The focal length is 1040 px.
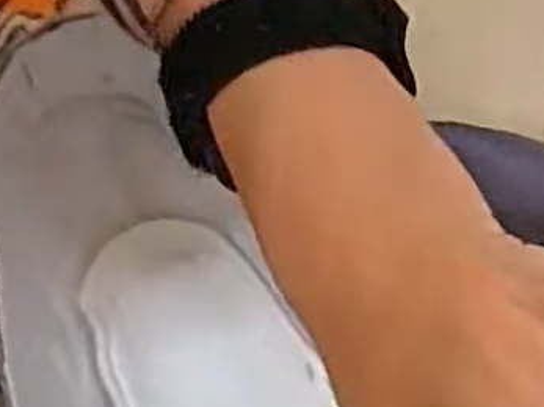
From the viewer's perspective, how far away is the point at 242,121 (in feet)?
0.808

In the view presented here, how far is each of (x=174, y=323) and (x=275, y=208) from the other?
15.7 cm

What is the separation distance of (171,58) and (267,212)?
0.055 metres

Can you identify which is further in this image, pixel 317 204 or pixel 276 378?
pixel 276 378

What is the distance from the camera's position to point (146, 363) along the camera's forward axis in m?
0.385

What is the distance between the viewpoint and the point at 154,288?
0.387 meters

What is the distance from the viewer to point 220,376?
39.5 cm

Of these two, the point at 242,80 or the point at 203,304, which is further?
the point at 203,304

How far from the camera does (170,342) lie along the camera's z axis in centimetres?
38.9

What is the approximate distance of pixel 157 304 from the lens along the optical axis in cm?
38.7

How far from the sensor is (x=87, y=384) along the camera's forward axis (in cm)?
37.1

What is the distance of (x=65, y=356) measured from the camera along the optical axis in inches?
14.35

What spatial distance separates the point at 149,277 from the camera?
38.7cm

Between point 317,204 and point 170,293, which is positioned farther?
point 170,293

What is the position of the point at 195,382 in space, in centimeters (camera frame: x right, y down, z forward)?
(-2.9, 6.7, 39.1)

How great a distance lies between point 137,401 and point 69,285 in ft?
0.161

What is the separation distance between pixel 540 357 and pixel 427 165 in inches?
2.36

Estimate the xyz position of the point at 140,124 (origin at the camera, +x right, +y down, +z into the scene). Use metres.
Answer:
(-0.049, -0.029, 0.393)

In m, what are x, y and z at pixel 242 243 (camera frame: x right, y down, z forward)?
(-0.011, 0.015, 0.389)

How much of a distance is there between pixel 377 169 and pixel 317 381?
17.6 cm

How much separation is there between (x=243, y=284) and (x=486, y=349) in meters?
0.193
